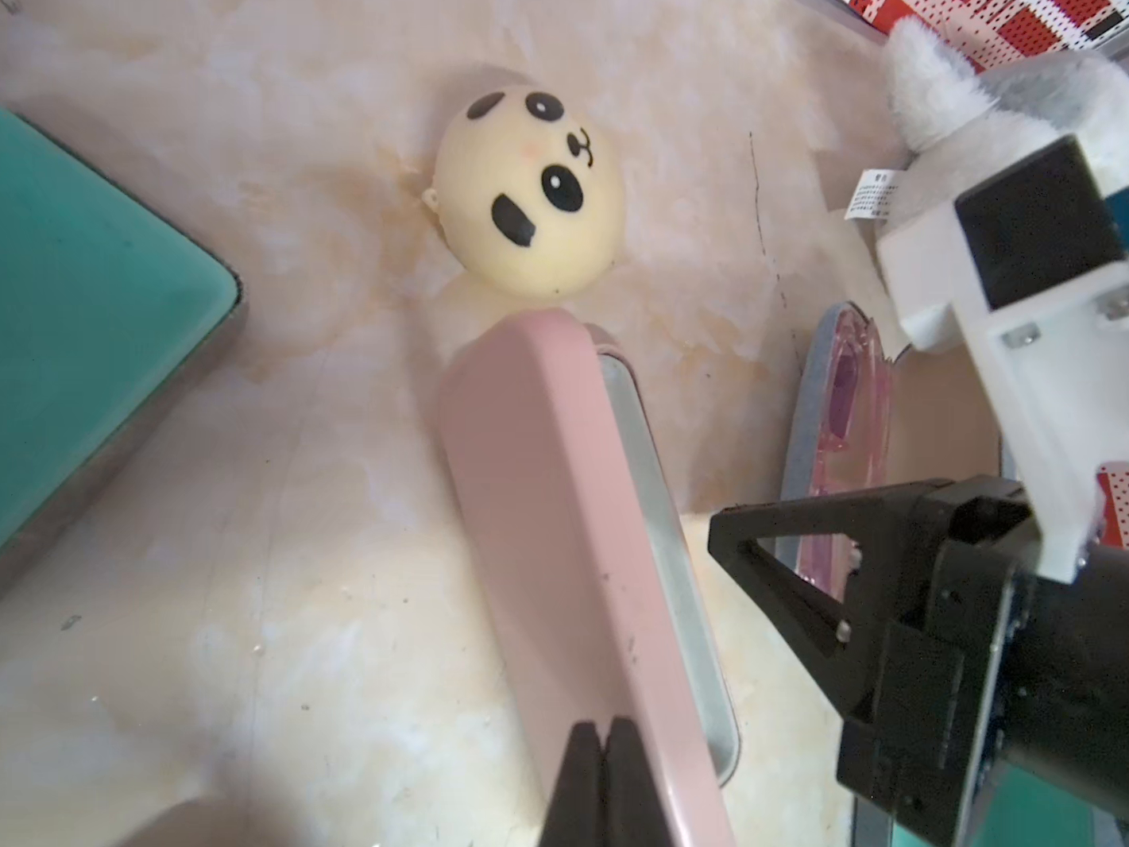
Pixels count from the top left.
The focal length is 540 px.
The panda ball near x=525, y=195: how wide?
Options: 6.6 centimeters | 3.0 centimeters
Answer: 6.6 centimeters
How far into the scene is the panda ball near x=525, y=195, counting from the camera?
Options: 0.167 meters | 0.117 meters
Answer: 0.167 meters
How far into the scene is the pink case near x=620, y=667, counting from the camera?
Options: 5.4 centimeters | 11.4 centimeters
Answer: 11.4 centimeters
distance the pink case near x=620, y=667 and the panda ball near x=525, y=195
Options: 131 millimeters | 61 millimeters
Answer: 131 millimeters
